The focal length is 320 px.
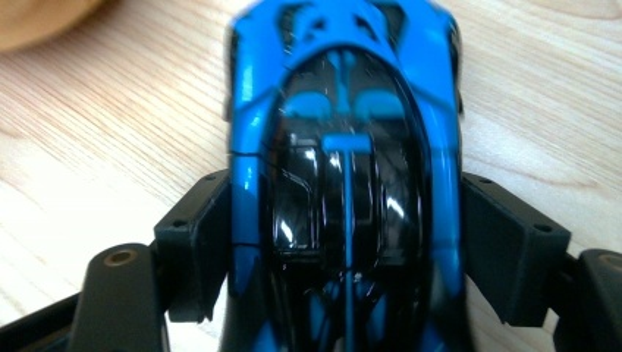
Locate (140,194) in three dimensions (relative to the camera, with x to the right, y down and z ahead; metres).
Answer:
(-0.061, 0.007, 0.114)

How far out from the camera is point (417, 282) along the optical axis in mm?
77

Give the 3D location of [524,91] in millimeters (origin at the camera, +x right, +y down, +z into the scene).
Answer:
(77, -30, 113)

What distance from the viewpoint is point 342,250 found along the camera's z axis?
0.076 metres

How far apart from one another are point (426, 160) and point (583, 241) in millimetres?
71

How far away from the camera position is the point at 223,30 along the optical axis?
0.123 metres

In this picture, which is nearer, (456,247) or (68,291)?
(456,247)

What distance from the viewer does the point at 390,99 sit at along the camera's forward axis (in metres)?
0.082

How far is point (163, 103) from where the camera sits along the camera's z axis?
0.119 meters

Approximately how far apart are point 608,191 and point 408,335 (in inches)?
3.52

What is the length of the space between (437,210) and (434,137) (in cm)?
1.8

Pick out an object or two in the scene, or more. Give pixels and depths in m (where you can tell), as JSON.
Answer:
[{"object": "plush", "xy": [35, 19]}, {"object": "car", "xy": [345, 132], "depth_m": 0.080}]

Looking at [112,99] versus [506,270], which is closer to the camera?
[506,270]

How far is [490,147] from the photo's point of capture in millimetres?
111

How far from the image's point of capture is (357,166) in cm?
7.8

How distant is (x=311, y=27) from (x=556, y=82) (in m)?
0.092

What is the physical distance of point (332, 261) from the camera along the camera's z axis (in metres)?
0.076
